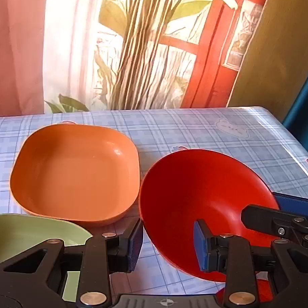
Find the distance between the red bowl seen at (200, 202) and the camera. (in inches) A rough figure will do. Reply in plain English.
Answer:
Measured from the camera, the red bowl seen at (200, 202) is 8 inches away.
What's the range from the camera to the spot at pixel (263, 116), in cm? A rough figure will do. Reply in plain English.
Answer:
In this image, the depth of the spot at pixel (263, 116) is roughly 50 centimeters.
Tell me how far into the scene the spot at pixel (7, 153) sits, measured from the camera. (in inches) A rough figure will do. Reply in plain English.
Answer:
The distance between the lens and the spot at pixel (7, 153) is 11 inches.
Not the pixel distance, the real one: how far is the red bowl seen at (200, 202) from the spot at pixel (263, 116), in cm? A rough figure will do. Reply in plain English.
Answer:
The actual distance between the red bowl seen at (200, 202) and the spot at pixel (263, 116) is close to 38 centimeters.
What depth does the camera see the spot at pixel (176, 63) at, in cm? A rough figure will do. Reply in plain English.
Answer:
The camera is separated from the spot at pixel (176, 63) by 44 centimeters.
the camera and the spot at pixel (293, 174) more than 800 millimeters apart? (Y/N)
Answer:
N
